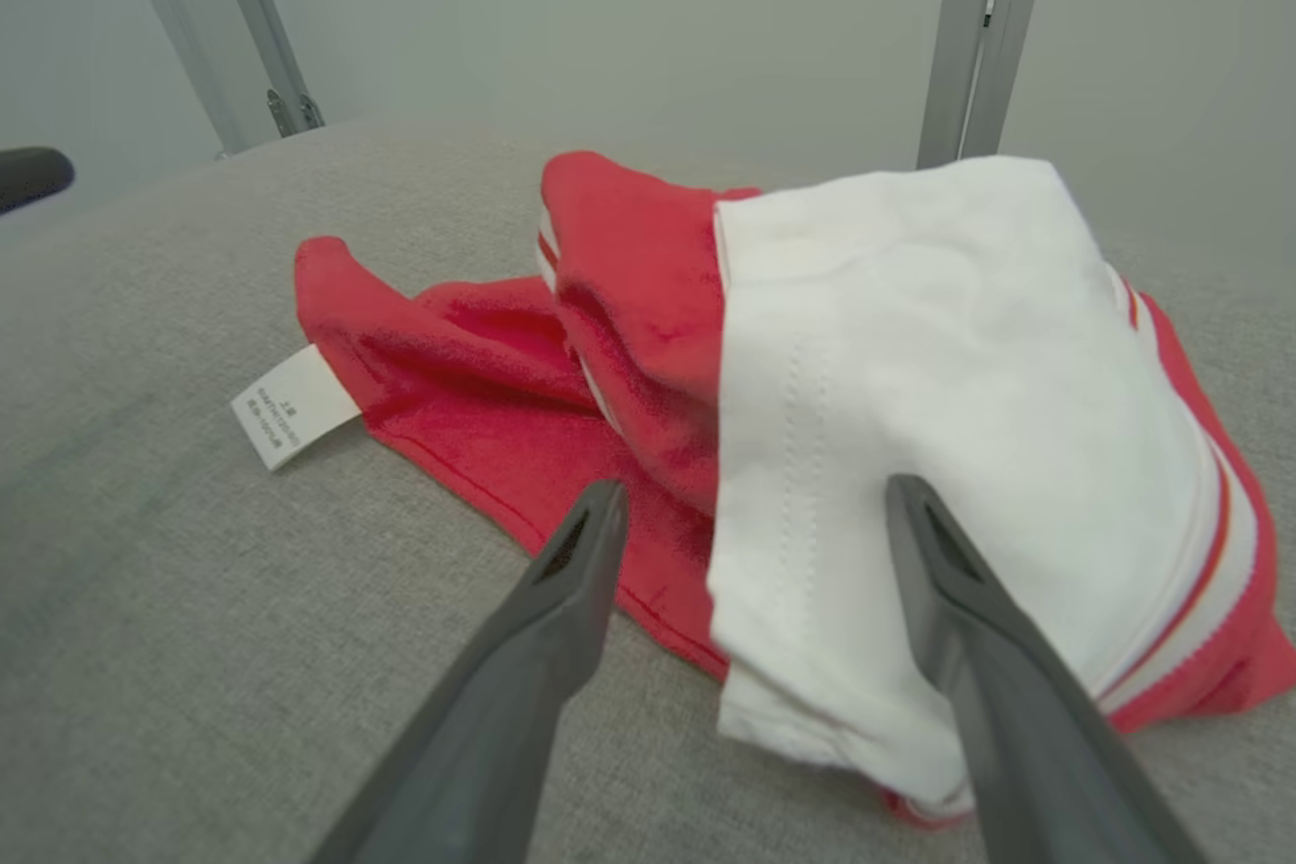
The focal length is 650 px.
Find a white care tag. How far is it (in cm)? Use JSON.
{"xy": [292, 405], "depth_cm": 19.5}
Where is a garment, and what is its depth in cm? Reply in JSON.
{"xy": [946, 359], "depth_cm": 10.9}
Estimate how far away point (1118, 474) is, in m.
0.105
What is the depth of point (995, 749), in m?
0.067
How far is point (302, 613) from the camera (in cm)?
16.2
